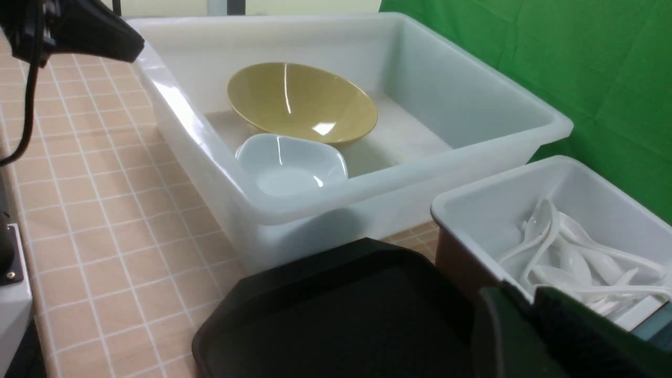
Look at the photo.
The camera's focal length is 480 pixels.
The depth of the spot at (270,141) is 57.3 cm.
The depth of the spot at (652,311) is 50.0 cm.
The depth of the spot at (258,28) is 73.6 cm.
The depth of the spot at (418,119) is 90.1 cm.
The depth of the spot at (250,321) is 48.5 cm.
